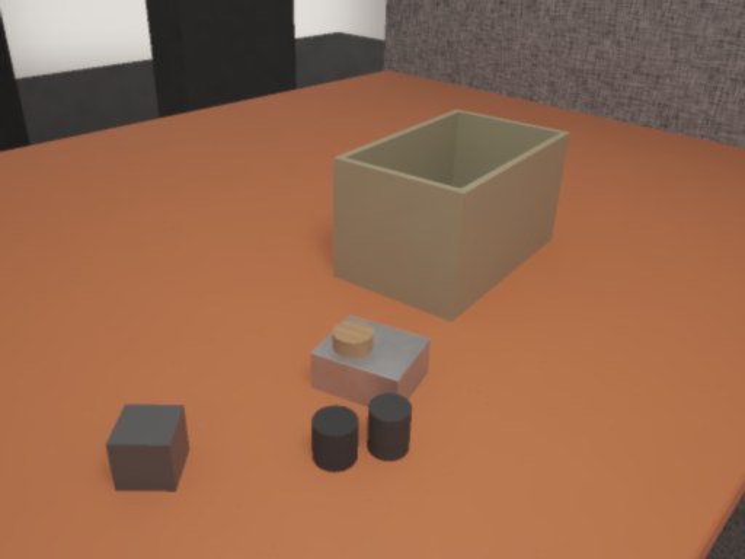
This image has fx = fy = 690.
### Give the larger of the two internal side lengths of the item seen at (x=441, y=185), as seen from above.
17.7 cm.

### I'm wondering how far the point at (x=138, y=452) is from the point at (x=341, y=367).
13.0 cm.

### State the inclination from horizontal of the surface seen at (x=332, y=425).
0°.

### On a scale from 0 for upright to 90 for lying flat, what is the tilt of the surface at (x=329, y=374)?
0°.

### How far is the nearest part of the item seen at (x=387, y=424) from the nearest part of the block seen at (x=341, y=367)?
1.5 cm.

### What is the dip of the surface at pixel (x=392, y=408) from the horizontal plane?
0°.

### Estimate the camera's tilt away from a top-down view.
61°.

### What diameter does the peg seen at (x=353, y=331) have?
2.6 cm.

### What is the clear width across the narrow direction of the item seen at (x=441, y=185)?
10.3 cm.

